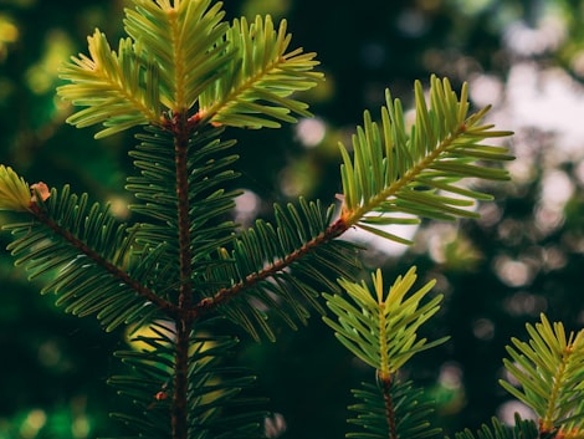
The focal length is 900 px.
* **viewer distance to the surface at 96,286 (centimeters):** 31.0
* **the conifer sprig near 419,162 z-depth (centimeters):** 29.2
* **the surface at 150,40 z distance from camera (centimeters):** 29.2
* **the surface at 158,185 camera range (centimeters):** 31.2
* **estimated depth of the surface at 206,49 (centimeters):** 29.4
